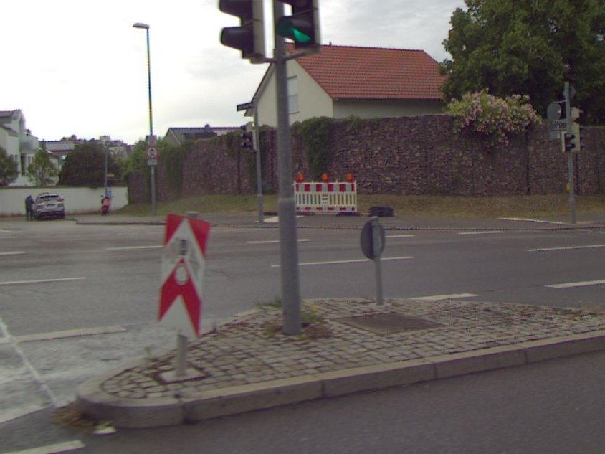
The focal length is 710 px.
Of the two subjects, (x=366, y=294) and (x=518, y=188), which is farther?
(x=518, y=188)

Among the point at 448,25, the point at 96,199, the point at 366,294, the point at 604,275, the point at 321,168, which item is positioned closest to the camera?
the point at 366,294

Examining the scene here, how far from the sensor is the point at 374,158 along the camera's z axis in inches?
1027

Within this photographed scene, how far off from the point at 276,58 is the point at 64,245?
29.1ft

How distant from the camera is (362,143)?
26252 mm

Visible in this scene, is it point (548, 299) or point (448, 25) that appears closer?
point (548, 299)

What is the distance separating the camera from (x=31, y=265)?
10.8m

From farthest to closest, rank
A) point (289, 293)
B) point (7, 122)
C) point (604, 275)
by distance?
point (7, 122) → point (604, 275) → point (289, 293)

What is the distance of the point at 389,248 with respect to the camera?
45.7 feet

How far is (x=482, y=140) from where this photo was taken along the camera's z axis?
26797mm

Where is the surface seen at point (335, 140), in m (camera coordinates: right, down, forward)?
(1.25, -3.15, 26.68)

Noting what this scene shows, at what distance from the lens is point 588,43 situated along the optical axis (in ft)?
112

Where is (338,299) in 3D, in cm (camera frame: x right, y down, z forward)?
(39, 75, 778)

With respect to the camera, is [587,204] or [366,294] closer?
[366,294]

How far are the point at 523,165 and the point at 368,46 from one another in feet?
66.0

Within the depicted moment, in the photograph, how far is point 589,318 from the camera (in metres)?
6.85

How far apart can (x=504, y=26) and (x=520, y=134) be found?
7.97m

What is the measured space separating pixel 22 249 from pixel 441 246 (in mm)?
7959

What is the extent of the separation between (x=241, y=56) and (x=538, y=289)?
18.2 ft

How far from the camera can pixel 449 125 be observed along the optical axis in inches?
1022

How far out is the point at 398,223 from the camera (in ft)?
64.3

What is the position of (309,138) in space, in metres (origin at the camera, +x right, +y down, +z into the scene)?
(0.24, -3.31, 27.16)

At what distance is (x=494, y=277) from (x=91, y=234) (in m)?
9.01
